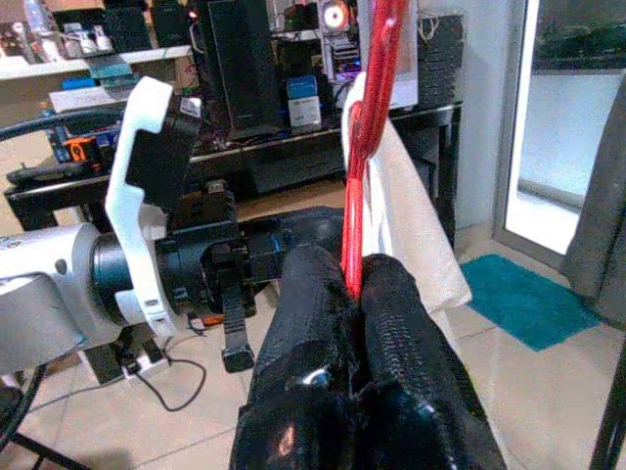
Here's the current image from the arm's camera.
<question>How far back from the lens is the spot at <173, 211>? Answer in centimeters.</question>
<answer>roughly 17.6 cm</answer>
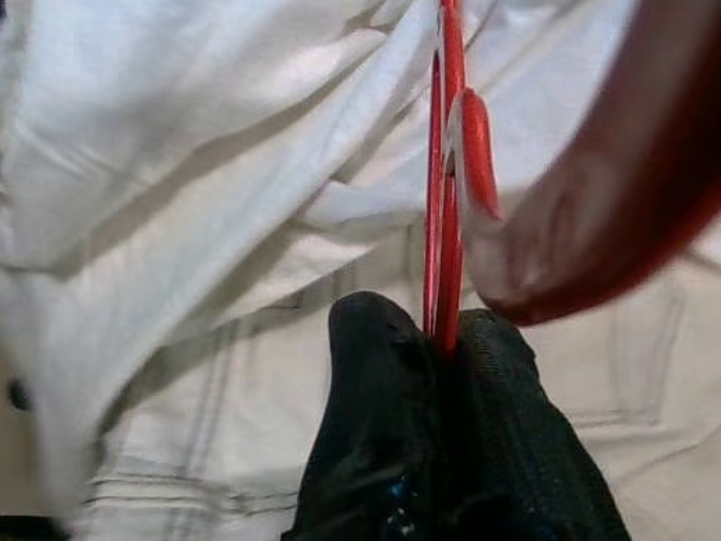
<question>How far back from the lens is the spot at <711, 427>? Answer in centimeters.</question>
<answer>roughly 28.2 cm</answer>
